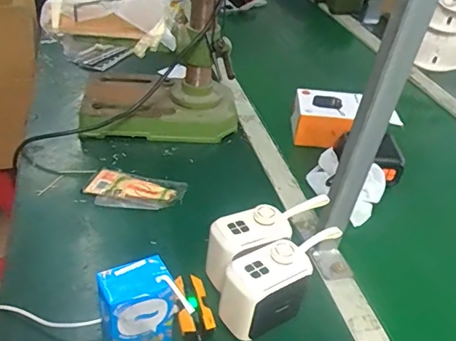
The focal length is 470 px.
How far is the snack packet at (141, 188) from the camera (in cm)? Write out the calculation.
Edges: (86, 184), (180, 200)
Real size ≈ 14.2 cm
Size in the image = √((180 − 86)² + (200 − 184)²) = 95 px
Depth = focal length × real size ÷ size in the image = 470 × 14.2 ÷ 95 = 70.3 cm
